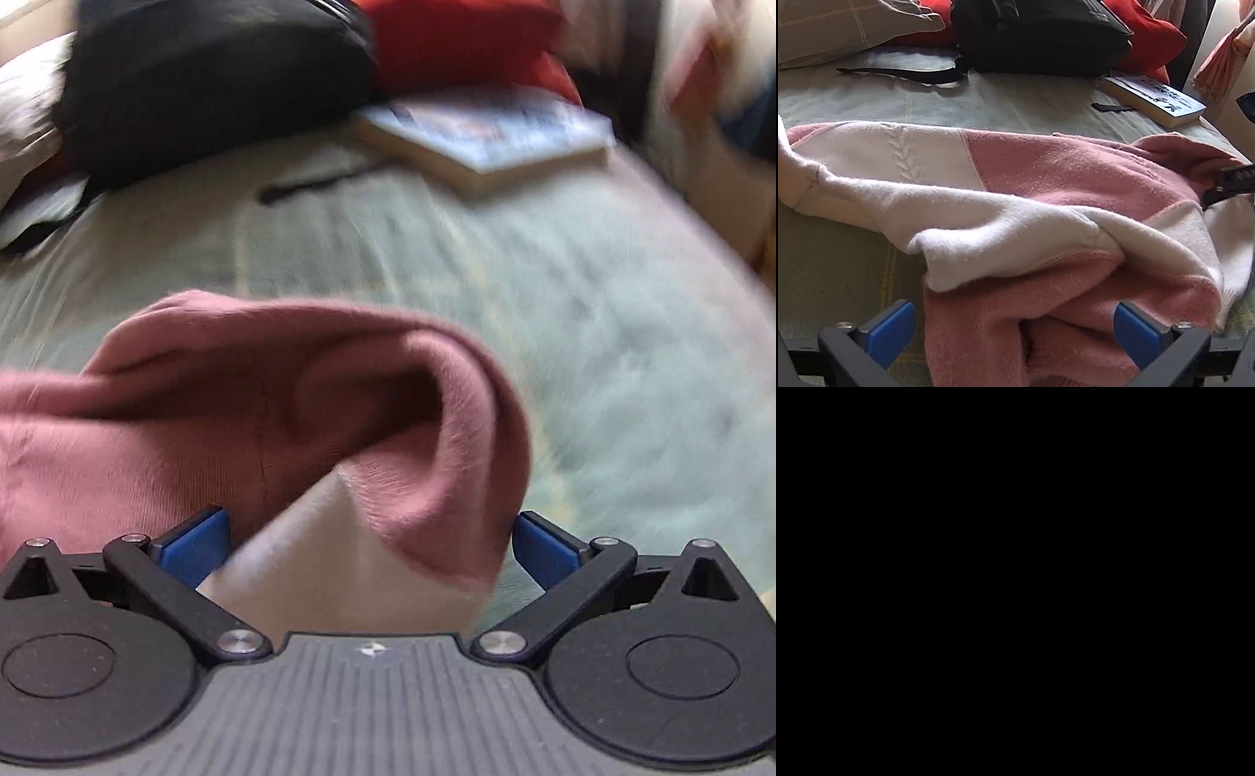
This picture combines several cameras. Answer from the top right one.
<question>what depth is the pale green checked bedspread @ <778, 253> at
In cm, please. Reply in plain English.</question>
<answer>The picture puts the pale green checked bedspread @ <778, 253> at a depth of 22.1 centimeters.</answer>
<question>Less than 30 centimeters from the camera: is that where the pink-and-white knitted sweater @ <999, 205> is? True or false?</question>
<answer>True.</answer>
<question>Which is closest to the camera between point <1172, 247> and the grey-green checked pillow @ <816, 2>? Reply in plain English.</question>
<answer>Point <1172, 247> and the grey-green checked pillow @ <816, 2> differ in depth, and the closer of them is point <1172, 247>.</answer>
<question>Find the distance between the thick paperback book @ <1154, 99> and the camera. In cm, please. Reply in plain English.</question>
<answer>Looking through the camera, the thick paperback book @ <1154, 99> is about 73.6 centimeters away.</answer>
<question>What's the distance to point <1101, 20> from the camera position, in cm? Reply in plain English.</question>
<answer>The depth of point <1101, 20> is 60.3 centimeters.</answer>
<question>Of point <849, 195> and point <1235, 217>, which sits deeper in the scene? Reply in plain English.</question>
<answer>From the camera's viewpoint, the farther of point <849, 195> and point <1235, 217> is point <1235, 217>.</answer>
